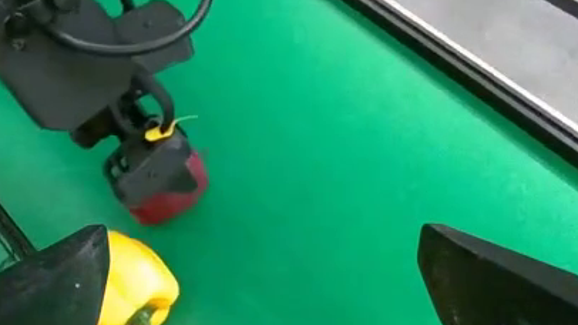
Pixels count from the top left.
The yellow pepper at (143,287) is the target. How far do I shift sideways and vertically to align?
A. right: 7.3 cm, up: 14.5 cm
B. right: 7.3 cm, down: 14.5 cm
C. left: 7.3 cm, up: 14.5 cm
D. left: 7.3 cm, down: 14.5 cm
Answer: D. left: 7.3 cm, down: 14.5 cm
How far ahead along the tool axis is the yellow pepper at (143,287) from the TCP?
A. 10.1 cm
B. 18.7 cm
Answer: B. 18.7 cm
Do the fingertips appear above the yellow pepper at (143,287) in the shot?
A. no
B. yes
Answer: B. yes
